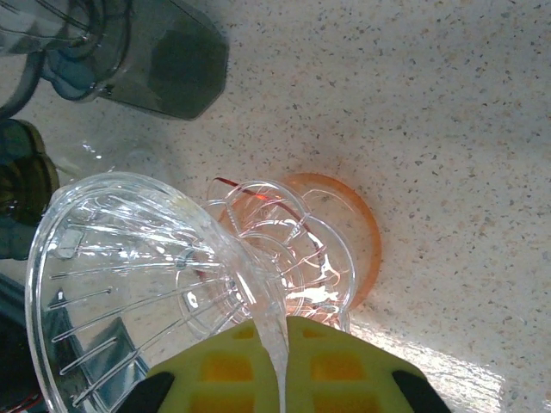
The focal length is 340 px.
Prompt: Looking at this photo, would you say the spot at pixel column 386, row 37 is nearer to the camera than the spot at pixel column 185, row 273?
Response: No.

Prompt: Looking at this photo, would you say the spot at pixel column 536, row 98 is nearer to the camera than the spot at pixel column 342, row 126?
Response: Yes.

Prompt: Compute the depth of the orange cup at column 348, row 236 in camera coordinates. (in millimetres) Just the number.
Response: 239

